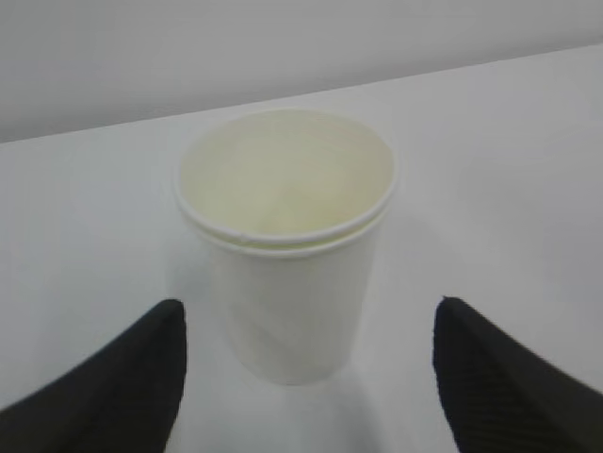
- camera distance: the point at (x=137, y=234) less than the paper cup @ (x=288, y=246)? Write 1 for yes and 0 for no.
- 0
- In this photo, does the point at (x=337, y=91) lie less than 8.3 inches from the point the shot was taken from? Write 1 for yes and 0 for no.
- 0
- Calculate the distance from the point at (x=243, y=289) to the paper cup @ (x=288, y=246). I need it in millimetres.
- That's roughly 22 millimetres.
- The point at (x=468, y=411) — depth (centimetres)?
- Somewhere near 9.8 centimetres.
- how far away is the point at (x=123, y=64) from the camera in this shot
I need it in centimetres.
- It's roughly 33.7 centimetres from the lens.
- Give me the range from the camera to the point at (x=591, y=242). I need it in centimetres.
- I'd say 23.0 centimetres.
